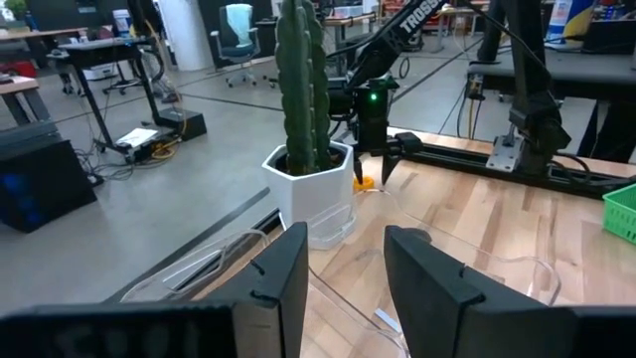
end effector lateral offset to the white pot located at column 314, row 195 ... Left 21 millimetres.
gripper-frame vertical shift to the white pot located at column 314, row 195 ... Down 121 millimetres.
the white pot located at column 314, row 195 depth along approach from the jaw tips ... 334 millimetres.
